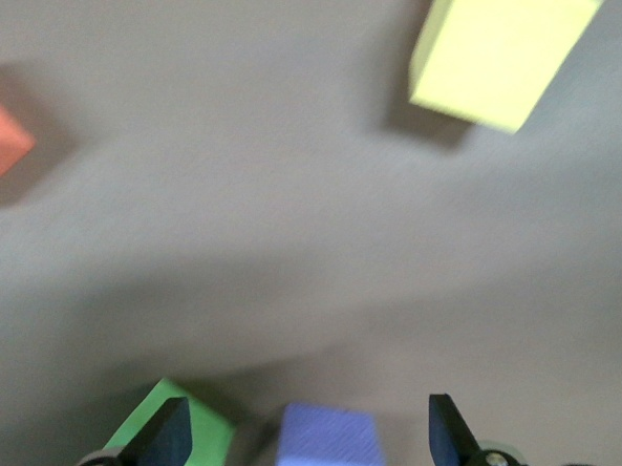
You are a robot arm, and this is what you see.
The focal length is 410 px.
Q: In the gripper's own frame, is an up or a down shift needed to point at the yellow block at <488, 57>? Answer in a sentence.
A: To aim directly at the yellow block at <488, 57>, the end effector must shift, in its own frame, up.
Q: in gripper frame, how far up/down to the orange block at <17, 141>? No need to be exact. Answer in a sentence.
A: The up/down move of the end effector in its own frame that lines it up with the orange block at <17, 141> is 0.12 meters up.
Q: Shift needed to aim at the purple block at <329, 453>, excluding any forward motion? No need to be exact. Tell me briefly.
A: 0.01 meters right and 0.06 meters down, then it's aligned.
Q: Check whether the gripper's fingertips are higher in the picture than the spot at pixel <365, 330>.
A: No.
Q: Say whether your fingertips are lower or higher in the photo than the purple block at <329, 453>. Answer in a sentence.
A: The fingertips are higher in the photo.
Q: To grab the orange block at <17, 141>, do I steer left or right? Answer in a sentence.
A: It's left for the orange block at <17, 141>.
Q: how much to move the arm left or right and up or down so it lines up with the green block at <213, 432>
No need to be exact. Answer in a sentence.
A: Adjust 0.07 meters left and 0.06 meters down.
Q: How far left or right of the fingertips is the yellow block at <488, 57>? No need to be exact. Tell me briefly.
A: 0.08 meters right, more or less.
